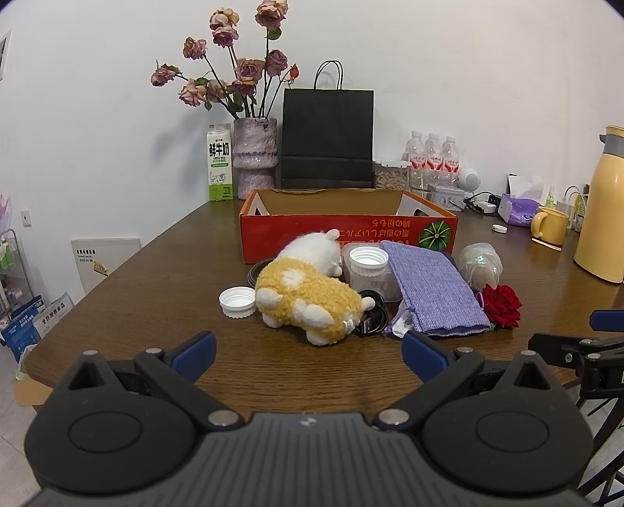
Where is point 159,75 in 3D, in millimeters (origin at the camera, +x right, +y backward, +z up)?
(-401, -585, 496)

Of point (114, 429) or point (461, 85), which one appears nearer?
point (114, 429)

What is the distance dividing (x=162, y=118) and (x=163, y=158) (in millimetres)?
143

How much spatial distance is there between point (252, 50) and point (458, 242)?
0.82m

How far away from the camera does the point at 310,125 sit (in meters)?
0.74

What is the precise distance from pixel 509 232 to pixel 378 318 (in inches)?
22.19

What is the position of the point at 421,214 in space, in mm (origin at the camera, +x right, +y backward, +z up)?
(216, -535, 90)

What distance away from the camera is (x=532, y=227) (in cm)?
55.5

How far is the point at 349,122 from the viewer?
0.73 metres

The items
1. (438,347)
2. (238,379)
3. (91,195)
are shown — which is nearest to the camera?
(438,347)

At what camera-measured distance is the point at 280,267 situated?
266mm

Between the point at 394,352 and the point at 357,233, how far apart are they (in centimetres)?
19.8

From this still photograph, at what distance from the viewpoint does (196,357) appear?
0.387ft

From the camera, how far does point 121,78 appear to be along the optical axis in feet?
2.46

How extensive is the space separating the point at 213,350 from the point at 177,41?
1061 millimetres

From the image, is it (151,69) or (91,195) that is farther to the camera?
(91,195)

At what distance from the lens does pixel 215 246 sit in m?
0.48

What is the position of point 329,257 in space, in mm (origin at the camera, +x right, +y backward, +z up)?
(20, -301, 4)

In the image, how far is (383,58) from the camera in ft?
2.43

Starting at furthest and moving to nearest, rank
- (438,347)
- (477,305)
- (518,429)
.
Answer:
(477,305) > (438,347) > (518,429)

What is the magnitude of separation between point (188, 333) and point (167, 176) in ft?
2.72

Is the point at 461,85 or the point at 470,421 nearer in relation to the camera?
the point at 470,421

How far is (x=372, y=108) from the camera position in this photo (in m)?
0.70
